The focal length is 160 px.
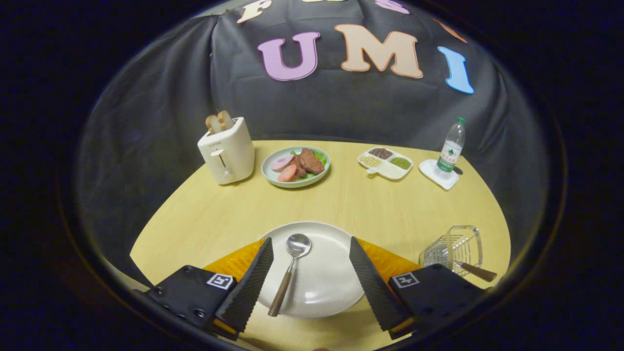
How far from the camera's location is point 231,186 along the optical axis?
456 mm

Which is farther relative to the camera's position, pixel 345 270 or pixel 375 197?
pixel 375 197

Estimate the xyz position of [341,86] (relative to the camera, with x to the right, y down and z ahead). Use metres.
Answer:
(0.109, -0.443, 0.529)

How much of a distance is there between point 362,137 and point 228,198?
601 millimetres

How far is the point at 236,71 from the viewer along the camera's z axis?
1.758ft

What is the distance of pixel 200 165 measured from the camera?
820mm

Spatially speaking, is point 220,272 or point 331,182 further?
point 331,182

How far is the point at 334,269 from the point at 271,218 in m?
0.192

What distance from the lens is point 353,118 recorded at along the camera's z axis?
24.33 inches

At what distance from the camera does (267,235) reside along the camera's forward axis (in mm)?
276

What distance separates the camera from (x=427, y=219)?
11.91 inches

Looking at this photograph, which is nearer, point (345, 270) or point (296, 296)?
point (296, 296)

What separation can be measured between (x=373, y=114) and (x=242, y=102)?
25.09 inches

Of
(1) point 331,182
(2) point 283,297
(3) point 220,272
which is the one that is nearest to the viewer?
(3) point 220,272

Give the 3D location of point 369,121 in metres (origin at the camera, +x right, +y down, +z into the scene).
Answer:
(0.233, -0.293, 0.607)

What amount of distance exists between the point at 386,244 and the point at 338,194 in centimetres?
18.4

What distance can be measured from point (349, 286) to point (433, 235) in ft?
0.734

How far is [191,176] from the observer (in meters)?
0.531

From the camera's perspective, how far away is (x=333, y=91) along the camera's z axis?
1.817 feet

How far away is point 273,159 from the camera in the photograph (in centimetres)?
53.8

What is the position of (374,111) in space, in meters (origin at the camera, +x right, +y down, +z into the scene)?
(0.246, -0.333, 0.572)

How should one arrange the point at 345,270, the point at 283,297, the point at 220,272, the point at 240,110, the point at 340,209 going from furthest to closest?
the point at 240,110 > the point at 340,209 > the point at 345,270 > the point at 283,297 > the point at 220,272

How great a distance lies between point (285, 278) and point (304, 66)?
0.779 m
